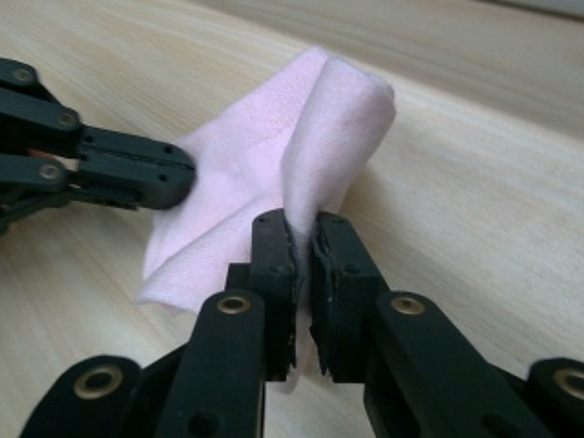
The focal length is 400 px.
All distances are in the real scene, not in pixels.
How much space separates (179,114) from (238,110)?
0.07 metres

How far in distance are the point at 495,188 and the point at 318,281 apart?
0.08 m

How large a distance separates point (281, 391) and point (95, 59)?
21.2cm

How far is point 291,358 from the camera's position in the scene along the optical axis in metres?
0.08

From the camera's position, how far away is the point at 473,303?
0.12 meters

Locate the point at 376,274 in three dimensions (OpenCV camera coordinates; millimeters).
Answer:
(15, 10, 73)

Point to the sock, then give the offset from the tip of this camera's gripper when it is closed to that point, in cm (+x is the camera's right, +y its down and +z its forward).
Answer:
(287, 156), offset (-0.2, -2.2, -1.5)

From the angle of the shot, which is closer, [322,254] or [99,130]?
[322,254]

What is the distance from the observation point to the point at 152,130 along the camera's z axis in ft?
0.61

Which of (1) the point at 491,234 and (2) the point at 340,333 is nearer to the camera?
(2) the point at 340,333

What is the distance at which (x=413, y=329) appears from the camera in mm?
63

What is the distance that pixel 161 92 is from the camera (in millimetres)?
195

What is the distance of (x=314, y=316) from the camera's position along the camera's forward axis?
0.09 m

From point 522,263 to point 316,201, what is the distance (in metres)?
0.07

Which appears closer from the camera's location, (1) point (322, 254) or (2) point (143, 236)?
(1) point (322, 254)

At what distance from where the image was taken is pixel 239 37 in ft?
0.64

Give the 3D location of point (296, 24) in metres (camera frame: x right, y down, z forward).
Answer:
(0.002, -0.091, 0.186)

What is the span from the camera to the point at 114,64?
0.711 ft
